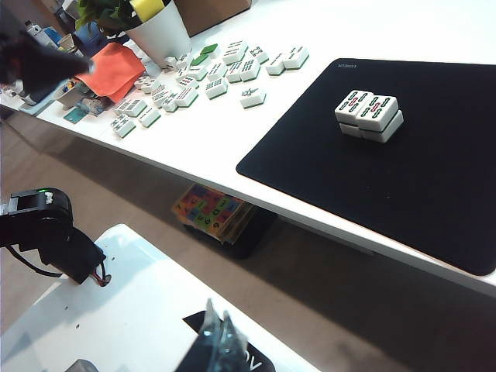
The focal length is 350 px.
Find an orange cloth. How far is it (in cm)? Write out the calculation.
Location: (113, 67)
Edge pixels: (94, 93), (131, 49)
Size in the image = √((131 − 94)² + (93 − 49)²) = 57 px
Real size ≈ 16.3 cm
Distance = focal length × real size ÷ size in the image = 350 × 16.3 ÷ 57 = 100.1 cm
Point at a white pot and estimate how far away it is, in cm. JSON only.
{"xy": [158, 31], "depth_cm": 91.5}
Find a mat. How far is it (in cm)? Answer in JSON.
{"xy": [387, 178], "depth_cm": 41.2}
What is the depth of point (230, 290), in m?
1.35
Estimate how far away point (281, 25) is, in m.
0.85
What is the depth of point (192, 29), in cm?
107.1
